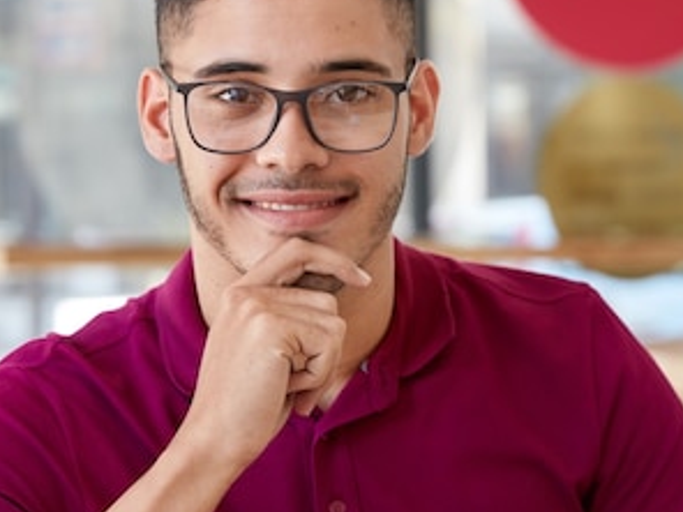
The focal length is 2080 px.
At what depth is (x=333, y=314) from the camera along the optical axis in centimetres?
158

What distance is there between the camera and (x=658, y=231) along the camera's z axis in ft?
23.8

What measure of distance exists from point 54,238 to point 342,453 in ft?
17.0

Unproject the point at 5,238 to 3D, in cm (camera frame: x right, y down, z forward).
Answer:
(-107, -5, 671)

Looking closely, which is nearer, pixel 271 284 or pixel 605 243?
pixel 271 284

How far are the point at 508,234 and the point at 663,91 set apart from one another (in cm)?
79

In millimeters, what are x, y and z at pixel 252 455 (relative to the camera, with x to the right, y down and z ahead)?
(-65, 147, 1535)

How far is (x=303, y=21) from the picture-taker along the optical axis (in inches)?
63.1

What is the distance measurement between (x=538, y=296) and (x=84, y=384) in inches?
16.3

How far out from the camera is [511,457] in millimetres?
1704

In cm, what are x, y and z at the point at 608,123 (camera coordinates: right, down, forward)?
(94, -47, 729)

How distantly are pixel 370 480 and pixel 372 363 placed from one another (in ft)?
0.33

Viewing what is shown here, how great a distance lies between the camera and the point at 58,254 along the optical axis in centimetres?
653

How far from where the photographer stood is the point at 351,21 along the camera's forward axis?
161 cm

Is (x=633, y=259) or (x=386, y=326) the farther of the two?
(x=633, y=259)

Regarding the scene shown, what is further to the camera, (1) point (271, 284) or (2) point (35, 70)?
(2) point (35, 70)

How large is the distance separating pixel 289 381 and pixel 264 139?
0.61ft

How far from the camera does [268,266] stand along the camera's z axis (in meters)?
1.59

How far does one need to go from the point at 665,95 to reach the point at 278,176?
5947 mm

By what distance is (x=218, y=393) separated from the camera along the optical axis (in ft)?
5.07

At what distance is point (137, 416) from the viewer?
1678 millimetres
